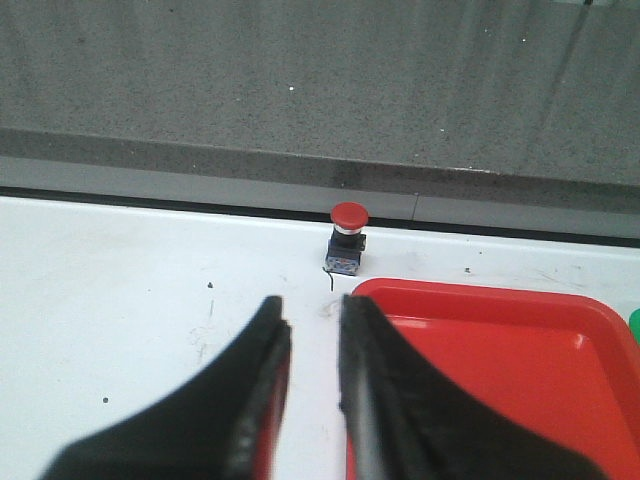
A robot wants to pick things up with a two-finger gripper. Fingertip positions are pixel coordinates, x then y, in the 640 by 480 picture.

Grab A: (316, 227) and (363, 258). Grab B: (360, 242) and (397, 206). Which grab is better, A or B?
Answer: A

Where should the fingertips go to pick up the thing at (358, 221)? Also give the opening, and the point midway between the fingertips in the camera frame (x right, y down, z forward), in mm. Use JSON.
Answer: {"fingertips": [[319, 232], [375, 239]], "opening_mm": 59, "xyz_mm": [28, 19, 512]}

